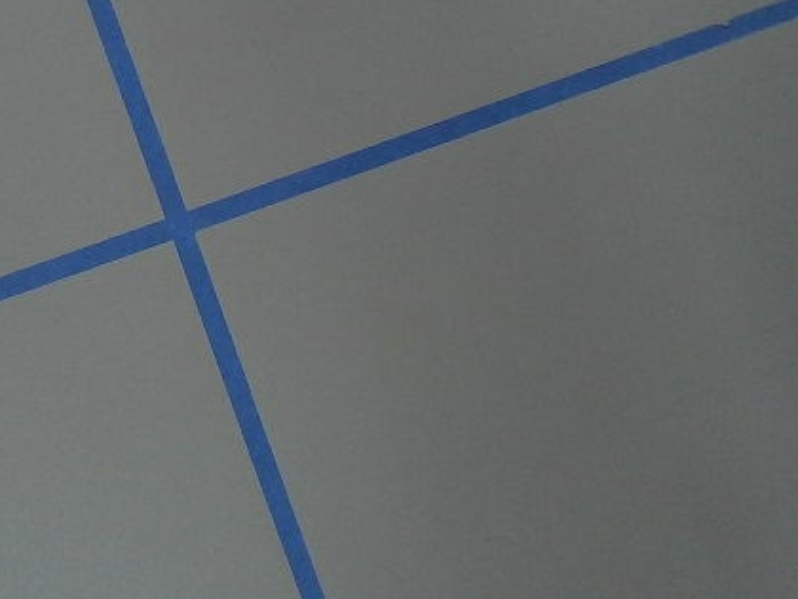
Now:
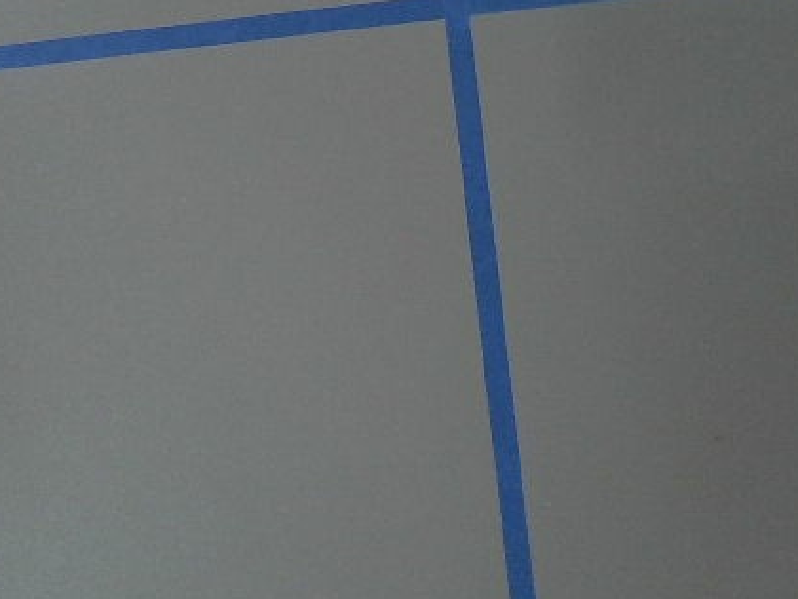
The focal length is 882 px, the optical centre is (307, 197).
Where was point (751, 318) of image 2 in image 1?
[496, 434]
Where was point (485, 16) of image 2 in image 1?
[209, 229]
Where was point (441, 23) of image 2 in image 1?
[170, 245]
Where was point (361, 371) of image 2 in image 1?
[175, 569]
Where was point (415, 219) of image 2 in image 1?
[190, 424]
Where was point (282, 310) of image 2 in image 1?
[90, 535]
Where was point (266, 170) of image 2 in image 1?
[44, 414]
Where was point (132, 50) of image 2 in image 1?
out of view
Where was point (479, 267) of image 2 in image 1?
[256, 450]
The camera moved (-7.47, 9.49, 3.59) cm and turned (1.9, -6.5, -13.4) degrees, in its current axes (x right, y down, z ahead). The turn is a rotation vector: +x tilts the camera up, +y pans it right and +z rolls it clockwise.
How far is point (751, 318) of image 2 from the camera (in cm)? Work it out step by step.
Match in image 1: (496, 434)
Lens distortion: small
With the camera's turn undone = (496, 434) rotated by (-1.9, 6.5, 13.4) degrees = (539, 523)
Disparity in x = 539 − 751 = -212 px
Pixels from centre = 539 − 307 = 232 px
Depth = (focal length × move right − pixels from centre × move ahead) ÷ disparity = (882 × (-7.47) − 232 × 3.59) ÷ (-212) = (-6588.54 − 832.88) ÷ (-212) = -7421.42 ÷ (-212) = 35.0 cm
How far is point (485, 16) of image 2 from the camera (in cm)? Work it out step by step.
Match in image 1: (209, 229)
Lens distortion: small
With the camera's turn undone = (209, 229) rotated by (-1.9, 6.5, 13.4) degrees = (300, 246)
Disparity in y = 246 − 16 = 230 px
Pixels from centre = 246 − 197 = 49 px
Depth = (focal length × move down − pixels from centre × move ahead) ÷ disparity = (882 × 9.49 − 49 × 3.59) ÷ 230 = (8370.18 − 175.91) ÷ 230 = 8194.27 ÷ 230 = 35.6 cm
